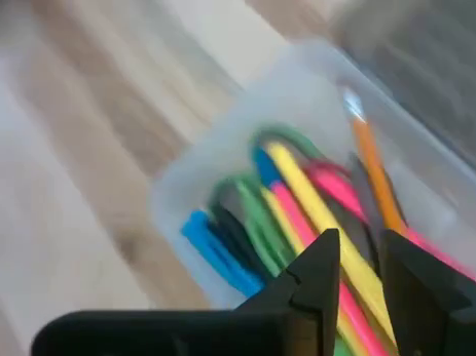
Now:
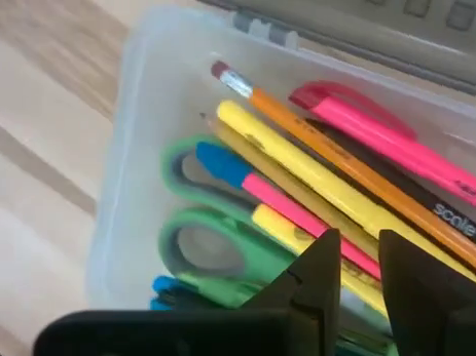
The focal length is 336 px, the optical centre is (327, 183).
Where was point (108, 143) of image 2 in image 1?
out of view
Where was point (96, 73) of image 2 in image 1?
out of view
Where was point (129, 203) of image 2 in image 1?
out of view
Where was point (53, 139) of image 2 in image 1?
out of view
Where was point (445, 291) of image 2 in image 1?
on the gripper
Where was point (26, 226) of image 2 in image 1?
out of view
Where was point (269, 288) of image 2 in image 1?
on the gripper
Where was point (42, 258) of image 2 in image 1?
out of view
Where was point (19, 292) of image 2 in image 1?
out of view
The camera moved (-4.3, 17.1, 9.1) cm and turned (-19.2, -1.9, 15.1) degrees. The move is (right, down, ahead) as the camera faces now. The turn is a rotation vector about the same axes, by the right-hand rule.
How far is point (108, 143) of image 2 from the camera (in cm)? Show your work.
Same point in image 1: out of view, so can't triangulate
Estimated depth ≈ 17.6 cm
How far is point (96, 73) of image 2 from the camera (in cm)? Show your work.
Same point in image 1: out of view, so can't triangulate
Estimated depth ≈ 17.1 cm
